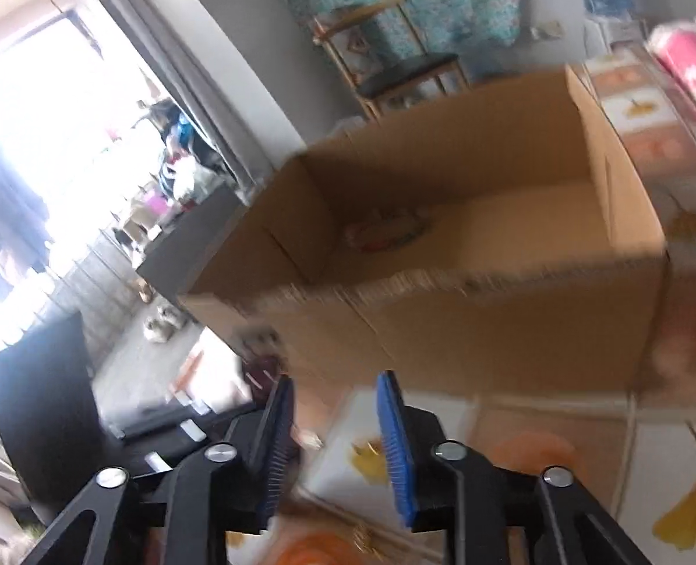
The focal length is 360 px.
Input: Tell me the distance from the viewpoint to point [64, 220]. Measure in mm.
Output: 1872 millimetres
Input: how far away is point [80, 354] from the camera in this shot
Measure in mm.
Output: 166 millimetres
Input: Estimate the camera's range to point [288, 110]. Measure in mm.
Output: 1594 millimetres
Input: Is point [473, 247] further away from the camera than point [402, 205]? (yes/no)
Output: no
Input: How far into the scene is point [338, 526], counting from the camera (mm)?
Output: 192 millimetres
